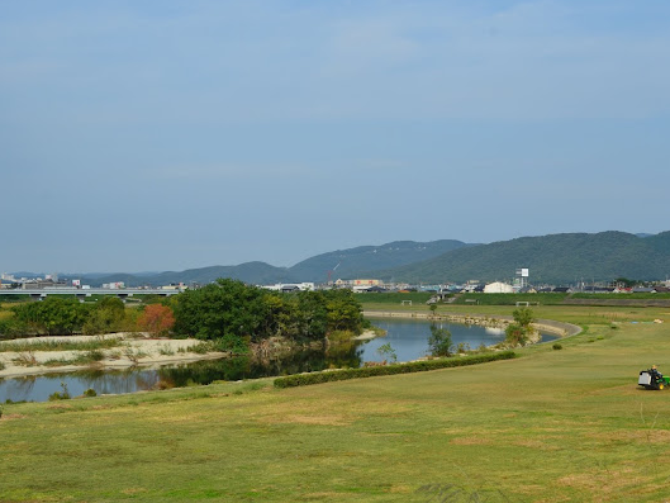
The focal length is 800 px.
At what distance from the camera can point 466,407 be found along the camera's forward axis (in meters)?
29.0

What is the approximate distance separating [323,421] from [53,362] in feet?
129

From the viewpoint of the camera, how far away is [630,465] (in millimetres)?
18120

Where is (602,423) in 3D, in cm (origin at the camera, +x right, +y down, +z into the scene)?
(797, 514, 2386)

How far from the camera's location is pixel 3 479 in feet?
61.9

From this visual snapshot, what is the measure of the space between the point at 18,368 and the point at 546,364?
3738cm

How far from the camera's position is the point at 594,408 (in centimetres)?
2731

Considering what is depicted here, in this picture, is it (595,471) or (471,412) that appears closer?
(595,471)

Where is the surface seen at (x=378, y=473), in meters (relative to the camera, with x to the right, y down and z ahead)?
(0.99, 5.10, 18.44)

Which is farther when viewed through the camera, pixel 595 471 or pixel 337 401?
pixel 337 401

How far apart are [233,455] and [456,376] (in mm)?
21702

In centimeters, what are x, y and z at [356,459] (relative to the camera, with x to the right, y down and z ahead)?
(54, 520, 2006)

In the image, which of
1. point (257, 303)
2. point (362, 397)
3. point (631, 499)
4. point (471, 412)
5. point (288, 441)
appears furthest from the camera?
point (257, 303)

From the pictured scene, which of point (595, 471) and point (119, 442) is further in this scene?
point (119, 442)

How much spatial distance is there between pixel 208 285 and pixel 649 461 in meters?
64.0

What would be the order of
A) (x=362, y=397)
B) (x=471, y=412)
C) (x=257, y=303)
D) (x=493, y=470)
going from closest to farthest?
(x=493, y=470), (x=471, y=412), (x=362, y=397), (x=257, y=303)

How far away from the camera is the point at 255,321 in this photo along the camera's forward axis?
7580 centimetres

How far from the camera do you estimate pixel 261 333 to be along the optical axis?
7850cm

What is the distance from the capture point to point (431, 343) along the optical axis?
63794 millimetres

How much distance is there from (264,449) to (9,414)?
1281cm

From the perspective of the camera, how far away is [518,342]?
71332mm

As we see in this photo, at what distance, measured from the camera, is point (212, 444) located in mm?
22917

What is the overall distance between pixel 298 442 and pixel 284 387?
14.8 meters
